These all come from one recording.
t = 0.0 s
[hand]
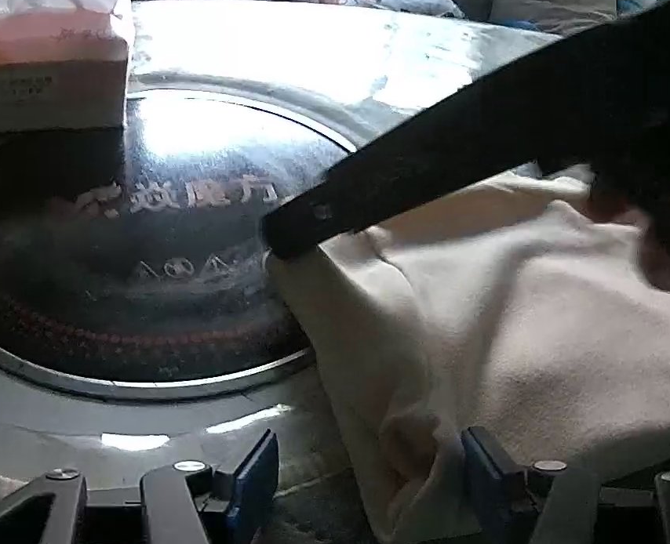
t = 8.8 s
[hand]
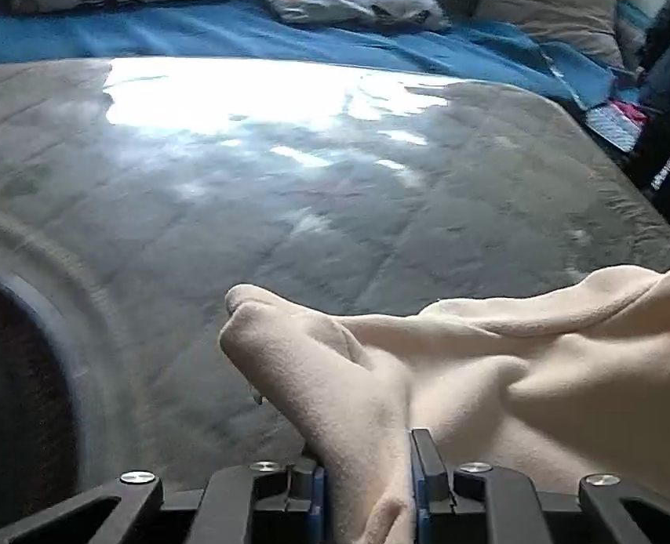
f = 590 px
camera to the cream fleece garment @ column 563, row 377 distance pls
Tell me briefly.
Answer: Its depth is about 202 millimetres.
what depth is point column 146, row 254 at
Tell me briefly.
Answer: I'd say 306 millimetres.
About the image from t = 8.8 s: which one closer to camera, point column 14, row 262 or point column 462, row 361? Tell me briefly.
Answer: Point column 462, row 361.
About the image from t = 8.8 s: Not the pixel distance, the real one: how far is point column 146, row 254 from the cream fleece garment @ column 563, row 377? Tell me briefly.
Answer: The distance is about 220 millimetres.
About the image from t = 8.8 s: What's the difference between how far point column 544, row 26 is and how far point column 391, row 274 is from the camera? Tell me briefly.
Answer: The gap is 1515 millimetres.
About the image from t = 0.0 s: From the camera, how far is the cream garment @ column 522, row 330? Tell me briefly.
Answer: It's roughly 206 millimetres from the lens.
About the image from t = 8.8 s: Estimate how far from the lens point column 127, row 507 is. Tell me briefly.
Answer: Close to 81 millimetres.
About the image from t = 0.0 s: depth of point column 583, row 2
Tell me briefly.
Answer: Point column 583, row 2 sits about 2020 millimetres away.
